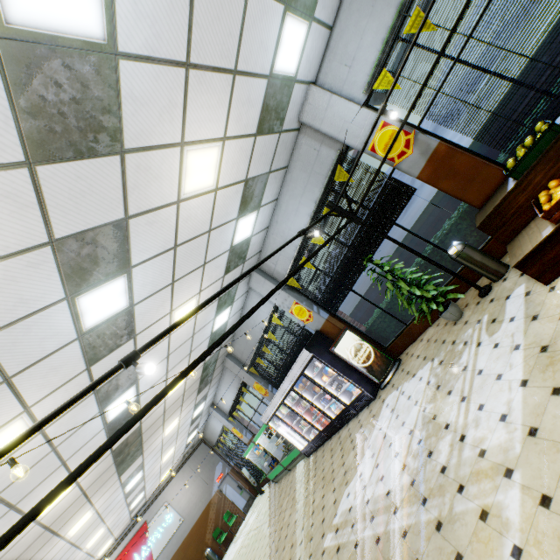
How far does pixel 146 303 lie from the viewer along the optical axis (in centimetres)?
514

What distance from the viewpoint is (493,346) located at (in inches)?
158

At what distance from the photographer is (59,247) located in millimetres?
3146

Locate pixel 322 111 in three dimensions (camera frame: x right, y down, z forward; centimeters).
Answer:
(87, -347, 577)

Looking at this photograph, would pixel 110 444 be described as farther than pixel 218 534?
No

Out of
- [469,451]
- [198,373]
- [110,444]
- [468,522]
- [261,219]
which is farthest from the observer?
[198,373]

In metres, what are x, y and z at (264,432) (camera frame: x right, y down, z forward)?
(-0.74, 7.43, 13.62)

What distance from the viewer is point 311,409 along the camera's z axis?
30.5ft

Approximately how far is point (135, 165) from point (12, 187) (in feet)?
4.03

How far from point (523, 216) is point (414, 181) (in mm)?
49815

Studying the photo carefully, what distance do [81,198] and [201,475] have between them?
63.7 ft

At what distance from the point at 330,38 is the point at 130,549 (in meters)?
22.0

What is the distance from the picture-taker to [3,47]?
6.53ft

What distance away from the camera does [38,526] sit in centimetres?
643

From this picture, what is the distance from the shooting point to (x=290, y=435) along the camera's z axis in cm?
1085

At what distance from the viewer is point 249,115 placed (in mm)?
4645

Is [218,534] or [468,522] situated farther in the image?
[218,534]

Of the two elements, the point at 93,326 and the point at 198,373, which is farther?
the point at 198,373

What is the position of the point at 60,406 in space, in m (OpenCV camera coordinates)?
(-1.57, 0.90, 2.00)

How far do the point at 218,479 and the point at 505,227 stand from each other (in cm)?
1990

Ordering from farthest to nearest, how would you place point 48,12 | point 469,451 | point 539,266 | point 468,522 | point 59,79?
point 539,266
point 469,451
point 468,522
point 59,79
point 48,12

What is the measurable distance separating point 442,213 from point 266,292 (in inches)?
381

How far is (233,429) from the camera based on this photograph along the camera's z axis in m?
15.2
